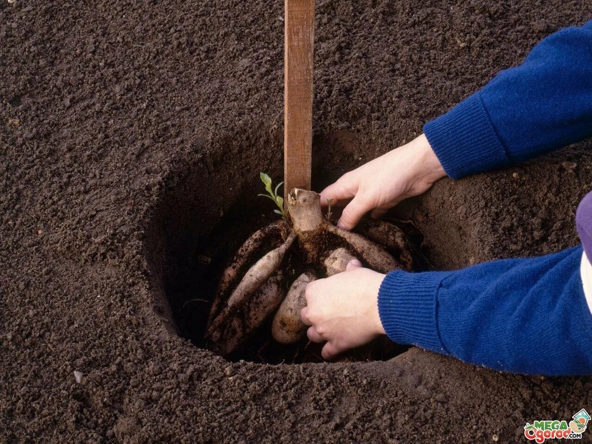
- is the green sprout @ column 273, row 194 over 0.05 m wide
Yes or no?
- No
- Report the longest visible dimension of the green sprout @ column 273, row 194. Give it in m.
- around 0.056 m
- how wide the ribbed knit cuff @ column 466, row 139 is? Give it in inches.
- 2.9 in or so.
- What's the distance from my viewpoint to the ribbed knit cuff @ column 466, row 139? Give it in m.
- Estimated at 0.921 m.
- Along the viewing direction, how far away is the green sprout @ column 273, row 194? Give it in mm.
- That's 987 mm.
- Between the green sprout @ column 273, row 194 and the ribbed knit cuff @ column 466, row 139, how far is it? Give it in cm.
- Looks like 22.0 cm.
